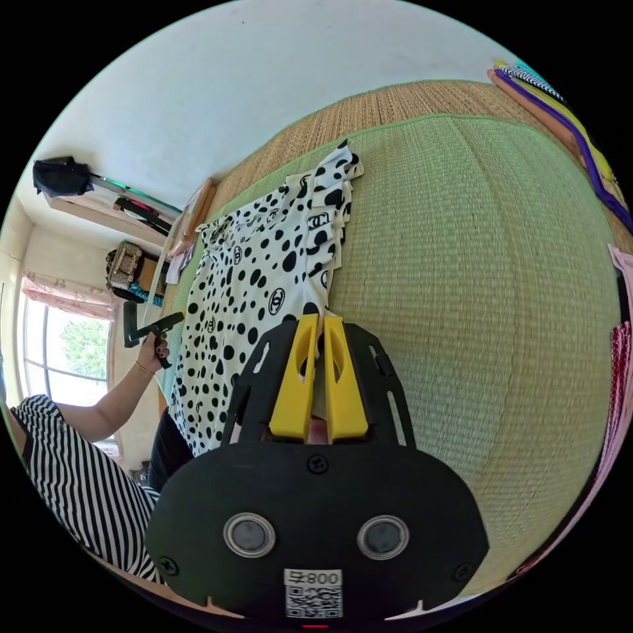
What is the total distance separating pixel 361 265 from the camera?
0.178 metres

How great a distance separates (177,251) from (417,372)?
93.5 centimetres

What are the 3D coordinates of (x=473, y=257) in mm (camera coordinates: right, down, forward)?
(130, -53, 115)

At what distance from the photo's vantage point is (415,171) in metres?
0.153

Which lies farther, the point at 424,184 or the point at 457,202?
the point at 424,184

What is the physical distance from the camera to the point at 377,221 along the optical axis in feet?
0.574

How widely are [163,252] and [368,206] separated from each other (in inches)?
41.13

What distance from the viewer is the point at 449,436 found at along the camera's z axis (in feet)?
0.336

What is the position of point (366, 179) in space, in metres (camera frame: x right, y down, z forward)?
(0.064, -0.182, 0.191)

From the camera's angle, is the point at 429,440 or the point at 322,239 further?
the point at 322,239

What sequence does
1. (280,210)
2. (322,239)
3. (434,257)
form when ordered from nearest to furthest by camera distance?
1. (434,257)
2. (322,239)
3. (280,210)

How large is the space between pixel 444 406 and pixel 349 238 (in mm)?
187

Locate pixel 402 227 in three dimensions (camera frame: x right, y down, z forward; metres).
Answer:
(0.084, -0.094, 0.157)

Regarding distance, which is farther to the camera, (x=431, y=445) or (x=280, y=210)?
(x=280, y=210)

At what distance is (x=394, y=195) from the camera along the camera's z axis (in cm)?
16.6

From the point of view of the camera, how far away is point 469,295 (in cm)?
11.5

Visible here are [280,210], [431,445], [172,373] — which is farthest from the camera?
[172,373]

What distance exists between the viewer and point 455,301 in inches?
4.76

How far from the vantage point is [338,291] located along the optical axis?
0.616 feet

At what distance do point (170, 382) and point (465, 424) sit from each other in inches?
28.58

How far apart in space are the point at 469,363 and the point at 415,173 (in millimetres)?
207

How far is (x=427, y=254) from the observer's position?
14.0 cm

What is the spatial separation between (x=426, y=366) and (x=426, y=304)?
5.0cm
